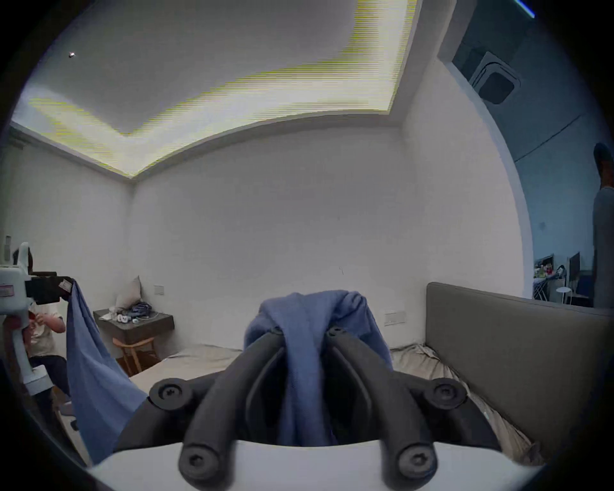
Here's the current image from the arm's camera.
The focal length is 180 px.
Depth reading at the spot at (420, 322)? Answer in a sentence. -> The z-distance from the camera to the spot at (420, 322) is 3.8 ft.
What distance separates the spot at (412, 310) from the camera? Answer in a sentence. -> The picture puts the spot at (412, 310) at a depth of 3.8 ft.
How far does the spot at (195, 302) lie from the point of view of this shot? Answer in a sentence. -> From the look of it, the spot at (195, 302) is 4.6 ft from the camera.
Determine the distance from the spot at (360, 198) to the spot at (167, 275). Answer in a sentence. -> The Euclidean distance from the spot at (360, 198) to the spot at (167, 275) measures 6.3 ft.
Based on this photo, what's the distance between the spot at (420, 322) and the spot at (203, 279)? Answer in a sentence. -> The Euclidean distance from the spot at (420, 322) to the spot at (203, 279) measures 6.0 ft.
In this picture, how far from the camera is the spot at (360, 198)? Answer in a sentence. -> The distance from the camera to the spot at (360, 198) comes out to 4.2 ft.
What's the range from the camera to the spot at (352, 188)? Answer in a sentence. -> Relative to the camera, the spot at (352, 188) sits at a depth of 4.3 ft.
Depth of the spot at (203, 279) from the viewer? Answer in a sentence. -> The camera depth at the spot at (203, 279) is 4.6 ft.
